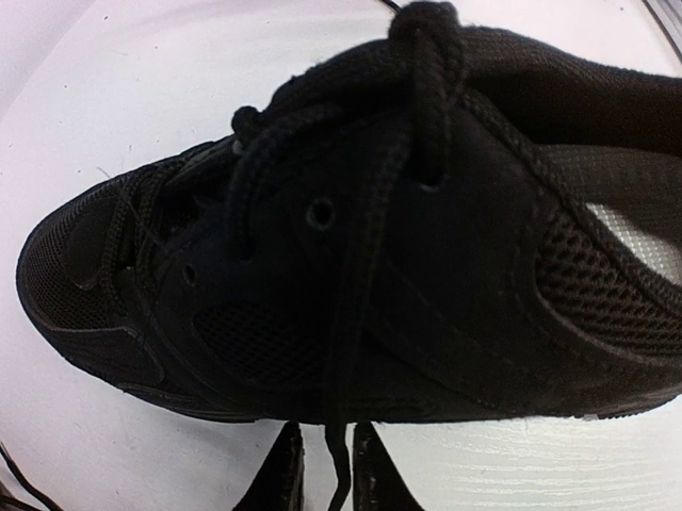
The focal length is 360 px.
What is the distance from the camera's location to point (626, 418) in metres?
0.096

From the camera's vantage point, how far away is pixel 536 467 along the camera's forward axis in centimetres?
9.9

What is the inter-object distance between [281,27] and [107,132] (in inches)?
5.86

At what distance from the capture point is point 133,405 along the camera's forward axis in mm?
139

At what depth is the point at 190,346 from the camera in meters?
0.069

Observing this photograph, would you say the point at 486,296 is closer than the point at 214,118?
Yes

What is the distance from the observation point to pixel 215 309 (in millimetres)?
62

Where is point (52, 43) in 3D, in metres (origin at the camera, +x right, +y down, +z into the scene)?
(-0.433, -0.320, 0.384)

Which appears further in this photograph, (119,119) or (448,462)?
(119,119)

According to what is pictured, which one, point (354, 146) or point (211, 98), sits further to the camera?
point (211, 98)

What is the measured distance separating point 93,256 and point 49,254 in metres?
0.031

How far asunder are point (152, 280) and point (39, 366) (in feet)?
0.567

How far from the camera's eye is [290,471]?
6.7cm

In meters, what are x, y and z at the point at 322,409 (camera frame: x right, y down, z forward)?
(-0.002, 0.028, 0.060)

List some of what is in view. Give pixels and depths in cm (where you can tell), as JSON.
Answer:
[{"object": "knot", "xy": [426, 32], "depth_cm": 3.9}, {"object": "thin black lace", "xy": [339, 468]}]

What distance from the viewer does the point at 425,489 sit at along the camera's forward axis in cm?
10.6

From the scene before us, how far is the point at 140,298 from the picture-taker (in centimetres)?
7.3

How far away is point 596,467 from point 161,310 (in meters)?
0.152
